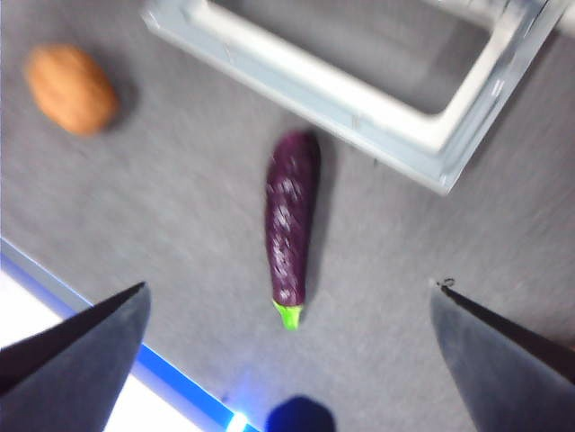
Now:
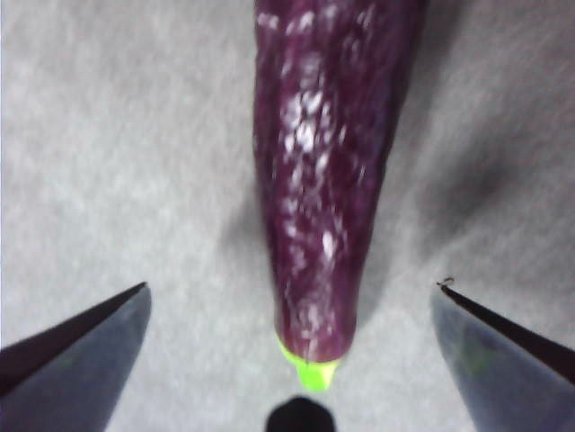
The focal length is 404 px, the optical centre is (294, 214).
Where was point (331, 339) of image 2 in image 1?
[293, 293]
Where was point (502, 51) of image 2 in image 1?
[349, 190]
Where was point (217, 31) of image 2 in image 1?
[250, 186]
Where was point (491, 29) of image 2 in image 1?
[345, 183]
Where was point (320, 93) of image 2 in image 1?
[284, 205]
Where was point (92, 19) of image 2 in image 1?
[201, 183]
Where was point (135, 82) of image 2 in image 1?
[217, 205]
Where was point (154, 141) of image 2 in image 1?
[223, 228]
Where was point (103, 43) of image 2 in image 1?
[205, 191]
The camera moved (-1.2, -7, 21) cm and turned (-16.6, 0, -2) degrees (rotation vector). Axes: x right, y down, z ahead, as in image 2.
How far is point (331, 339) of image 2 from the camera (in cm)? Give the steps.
Same point in image 1: (293, 293)
Lens distortion: small
Corrected for the turn = (293, 293) rotated by (16.6, 0, 2) degrees = (292, 175)
Shift in y = 175 - 339 = -164 px
Pixels from centre = 175 - 214 = -39 px
Depth = (focal length * move down - pixels from centre * move ahead) / shift = (404 * (-7) - (-39) * 21) / (-164) = (-2828 - (-819)) / (-164) = -2009 / (-164) = 12.2 cm
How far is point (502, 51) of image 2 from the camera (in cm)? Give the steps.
Same point in image 1: (349, 190)
Lens distortion: small
Corrected for the turn = (349, 190) rotated by (16.6, 0, 2) degrees = (355, 69)
Shift in x = 355 - 502 = -147 px
Pixels from centre = 355 - 294 = 61 px
Depth = (focal length * move right - pixels from centre * move ahead) / shift = (404 * (-1.2) - 61 * 21) / (-147) = (-484.8 - 1281) / (-147) = -1765.8 / (-147) = 12.0 cm
